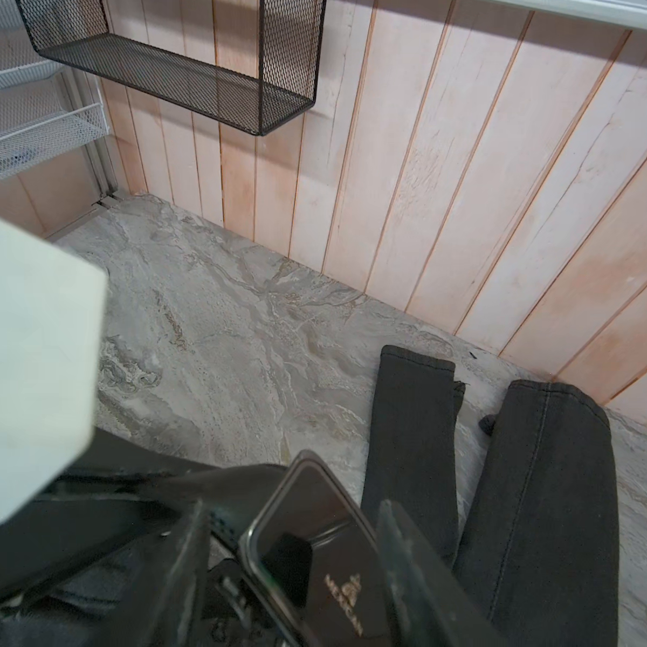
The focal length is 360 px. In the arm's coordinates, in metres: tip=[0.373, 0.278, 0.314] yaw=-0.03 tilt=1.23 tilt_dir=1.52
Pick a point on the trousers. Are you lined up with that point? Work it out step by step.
Trousers: pixel (539, 504)
Going straight down, the gripper lands at: (279, 641)
Offset right in the image ≈ 0.259 m
Offset up in the image ≈ 0.101 m
Image right, in the arm's axes = (cos(yaw), sin(yaw)) = (cos(-0.03), sin(-0.03)) = (1.000, -0.030)
Image up, in the arm's axes = (-sin(yaw), cos(yaw)) = (0.030, 1.000)
Move = offset right * image right + offset up * image up = 0.259 * (1.000, -0.030) + 0.101 * (0.030, 1.000) = (0.262, 0.093) m
New position = tip + move = (0.373, 0.278) + (0.262, 0.093) = (0.635, 0.371) m
Distance to move = sqrt(0.262^2 + 0.093^2) = 0.278 m
Lined up (within 0.02 m)? 0.278 >= 0.02, so no
